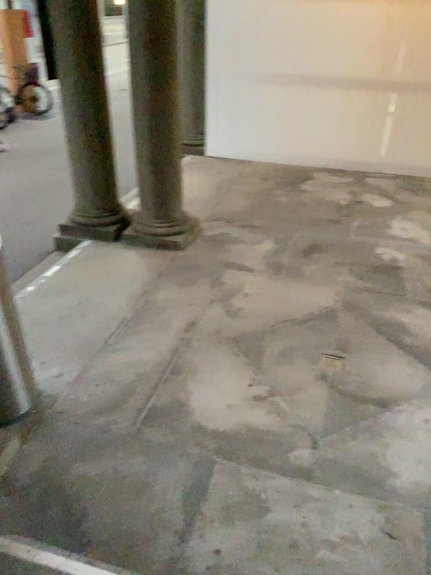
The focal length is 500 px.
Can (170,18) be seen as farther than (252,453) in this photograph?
Yes

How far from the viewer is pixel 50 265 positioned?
4.42 m

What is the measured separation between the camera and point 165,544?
2.17 m

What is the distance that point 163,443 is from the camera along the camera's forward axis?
266cm

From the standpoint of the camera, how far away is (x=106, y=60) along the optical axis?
13.6 feet

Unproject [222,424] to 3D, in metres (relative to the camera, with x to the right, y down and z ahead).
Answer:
(0.04, 0.76, 2.78)

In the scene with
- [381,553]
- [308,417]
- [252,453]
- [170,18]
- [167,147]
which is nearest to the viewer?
[381,553]

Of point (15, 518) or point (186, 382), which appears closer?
point (15, 518)

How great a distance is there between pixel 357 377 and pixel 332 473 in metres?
0.79

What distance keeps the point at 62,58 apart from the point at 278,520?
12.7ft

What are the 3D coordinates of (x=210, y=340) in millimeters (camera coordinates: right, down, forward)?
(-37, 364, 3450)

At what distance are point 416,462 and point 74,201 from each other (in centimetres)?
366

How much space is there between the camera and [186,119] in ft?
14.1

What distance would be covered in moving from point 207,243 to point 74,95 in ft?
5.77

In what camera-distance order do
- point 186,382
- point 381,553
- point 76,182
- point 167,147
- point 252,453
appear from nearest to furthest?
point 381,553
point 252,453
point 186,382
point 167,147
point 76,182

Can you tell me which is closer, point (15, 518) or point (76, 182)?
point (15, 518)

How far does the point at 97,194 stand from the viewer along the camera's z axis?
15.7ft

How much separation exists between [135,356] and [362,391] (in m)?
1.46

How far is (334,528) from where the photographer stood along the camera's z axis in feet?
7.38

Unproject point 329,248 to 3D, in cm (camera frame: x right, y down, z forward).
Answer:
(108, -37, 467)

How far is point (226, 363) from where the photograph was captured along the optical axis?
3.24 m

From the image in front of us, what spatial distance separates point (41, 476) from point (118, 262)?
7.33 ft

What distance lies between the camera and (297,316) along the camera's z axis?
3.70m
